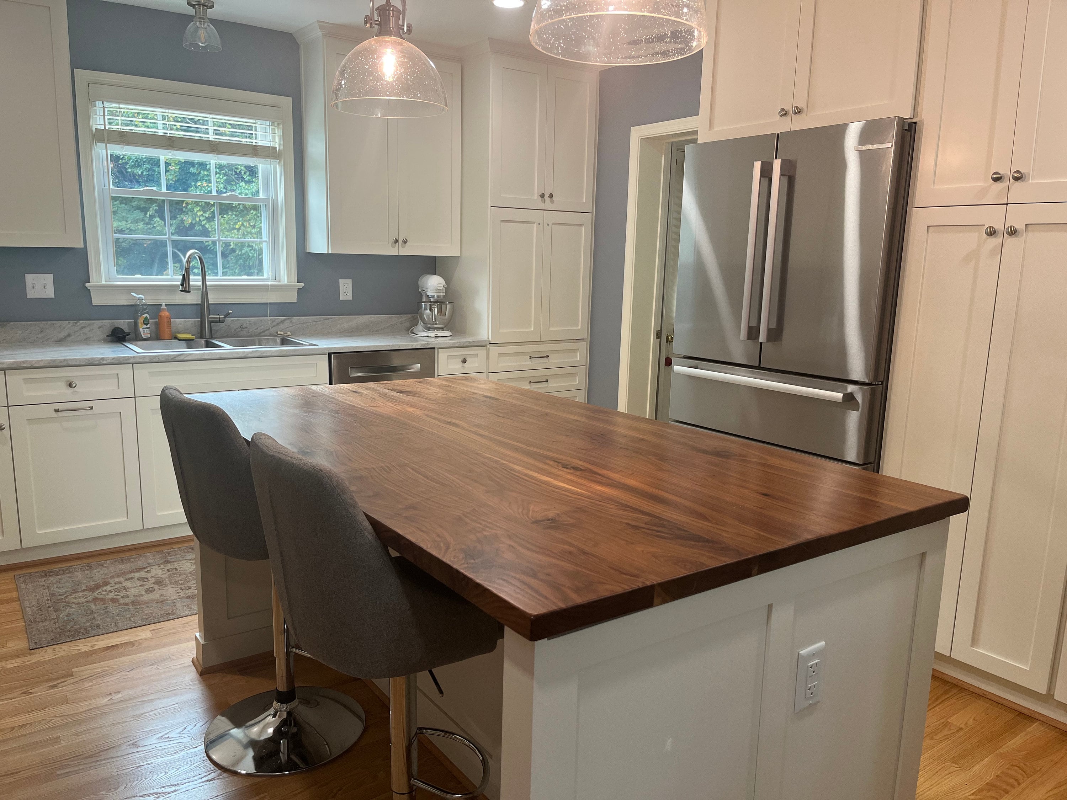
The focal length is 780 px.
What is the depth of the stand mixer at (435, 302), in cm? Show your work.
Opposite edges: (438, 275), (430, 337)
Actual size ≈ 35.5 cm
Apparent size = sqrt((438 - 430)^2 + (337 - 275)^2) = 63 px
Distance from the camera = focal length * actual size / apparent size = 780 * 35.5 / 63 = 439.5 cm
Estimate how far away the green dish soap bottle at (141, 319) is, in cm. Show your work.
Opposite edges: (139, 294), (144, 340)
Actual size ≈ 22.7 cm
Apparent size = sqrt((144 - 139)^2 + (340 - 294)^2) = 46 px
Distance from the camera = focal length * actual size / apparent size = 780 * 22.7 / 46 = 384.9 cm
